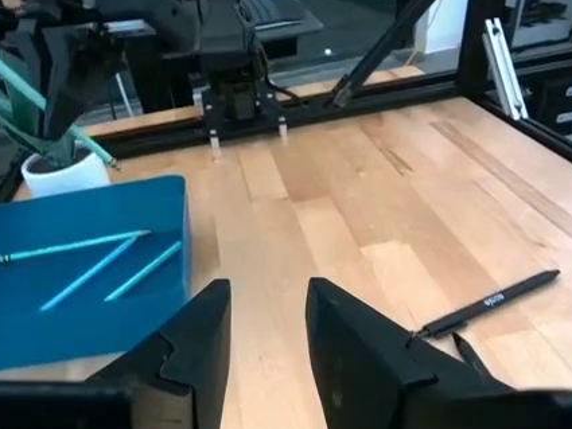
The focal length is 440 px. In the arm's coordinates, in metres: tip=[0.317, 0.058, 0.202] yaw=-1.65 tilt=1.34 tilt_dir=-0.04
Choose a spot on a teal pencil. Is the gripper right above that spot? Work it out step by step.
Teal pencil: at (65, 248)
Where the gripper would land: below the image
Error right in the image ≈ -0.238 m
Error up in the image ≈ 0.325 m
Image right, in the arm's axes = (cos(yaw), sin(yaw)) = (cos(-1.65), sin(-1.65)) = (-0.079, -0.997)
Image up, in the arm's axes = (-sin(yaw), cos(yaw)) = (0.997, -0.079)
Move = error right * image right + error up * image up = -0.238 * (-0.079, -0.997) + 0.325 * (0.997, -0.079) = (0.343, 0.212) m
Target = tip + move = (0.317, 0.058) + (0.343, 0.212) = (0.660, 0.270) m
Length of the move = sqrt(0.343^2 + 0.212^2) = 0.403 m
Lined up (within 0.02 m)? 0.403 >= 0.02, so no
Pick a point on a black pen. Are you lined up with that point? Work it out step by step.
Black pen: at (442, 326)
Where the gripper would land: below the image
Error right in the image ≈ 0.125 m
Error up in the image ≈ 0.159 m
Image right, in the arm's axes = (cos(yaw), sin(yaw)) = (cos(-1.65), sin(-1.65)) = (-0.079, -0.997)
Image up, in the arm's axes = (-sin(yaw), cos(yaw)) = (0.997, -0.079)
Move = error right * image right + error up * image up = 0.125 * (-0.079, -0.997) + 0.159 * (0.997, -0.079) = (0.149, -0.137) m
Target = tip + move = (0.317, 0.058) + (0.149, -0.137) = (0.466, -0.079) m
Length of the move = sqrt(0.149^2 + (-0.137)^2) = 0.202 m
Lined up (within 0.02 m)? 0.202 >= 0.02, so no
